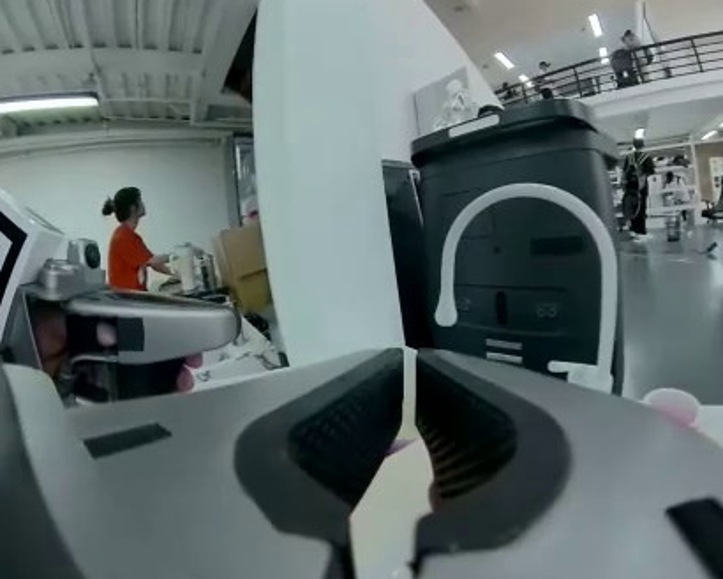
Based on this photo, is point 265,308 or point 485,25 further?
point 485,25

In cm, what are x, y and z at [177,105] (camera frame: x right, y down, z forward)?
(-231.9, -198.7, 244.4)

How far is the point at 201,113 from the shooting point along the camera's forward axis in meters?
2.687

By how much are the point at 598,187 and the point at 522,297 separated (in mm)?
315

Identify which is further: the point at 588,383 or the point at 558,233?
the point at 558,233

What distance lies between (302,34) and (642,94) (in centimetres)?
596.0

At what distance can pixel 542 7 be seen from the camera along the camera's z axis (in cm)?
245.9

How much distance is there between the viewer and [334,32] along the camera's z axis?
450mm

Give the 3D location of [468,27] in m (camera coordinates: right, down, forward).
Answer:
(2.151, -5.680, 3.695)

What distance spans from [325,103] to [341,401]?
1.925 feet

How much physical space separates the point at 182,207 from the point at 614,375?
414.1 cm

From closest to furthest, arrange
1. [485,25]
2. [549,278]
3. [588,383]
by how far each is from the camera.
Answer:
[588,383], [549,278], [485,25]

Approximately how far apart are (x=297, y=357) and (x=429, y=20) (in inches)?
129.32

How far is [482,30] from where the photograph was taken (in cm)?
353.8

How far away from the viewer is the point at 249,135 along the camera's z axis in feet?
6.702

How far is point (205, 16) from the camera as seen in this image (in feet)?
4.329

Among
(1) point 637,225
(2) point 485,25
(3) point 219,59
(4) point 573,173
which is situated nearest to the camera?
(4) point 573,173

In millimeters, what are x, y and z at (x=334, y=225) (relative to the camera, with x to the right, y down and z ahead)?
(-59, -131, 547)

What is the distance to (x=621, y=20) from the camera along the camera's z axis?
1688 mm

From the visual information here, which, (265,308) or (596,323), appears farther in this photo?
(265,308)

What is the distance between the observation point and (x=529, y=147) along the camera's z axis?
1.495 ft

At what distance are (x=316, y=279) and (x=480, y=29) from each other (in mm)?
6687

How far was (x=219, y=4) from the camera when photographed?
43.67 inches
